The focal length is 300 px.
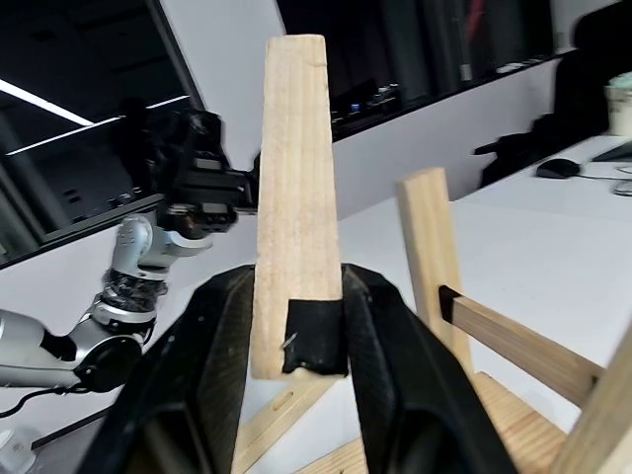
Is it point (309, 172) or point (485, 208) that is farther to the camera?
point (485, 208)

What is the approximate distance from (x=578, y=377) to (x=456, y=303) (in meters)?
0.085

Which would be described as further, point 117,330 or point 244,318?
point 117,330

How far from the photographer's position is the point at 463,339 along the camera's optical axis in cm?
25.3

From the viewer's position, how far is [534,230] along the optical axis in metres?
0.545

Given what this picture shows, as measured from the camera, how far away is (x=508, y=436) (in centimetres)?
23.9

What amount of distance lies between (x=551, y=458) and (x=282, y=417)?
0.813 ft

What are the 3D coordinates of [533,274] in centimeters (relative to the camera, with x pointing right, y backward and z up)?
(32.8, -44.0, -3.0)

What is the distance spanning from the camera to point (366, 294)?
0.236 ft

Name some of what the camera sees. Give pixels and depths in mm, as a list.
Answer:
- crossbar (513,342): 190 mm
- upright leg (429,237): 236 mm
- held stool leg (295,148): 116 mm

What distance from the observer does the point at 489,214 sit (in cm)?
66.1

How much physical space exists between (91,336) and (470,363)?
39.5 cm

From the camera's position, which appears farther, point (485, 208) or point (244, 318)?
point (485, 208)

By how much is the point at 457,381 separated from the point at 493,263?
0.519 m

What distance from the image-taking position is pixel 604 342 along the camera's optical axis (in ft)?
1.007

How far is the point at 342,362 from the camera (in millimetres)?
85

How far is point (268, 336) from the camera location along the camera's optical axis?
8.8 centimetres

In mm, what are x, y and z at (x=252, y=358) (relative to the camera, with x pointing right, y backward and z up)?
(-17, -87, -31)
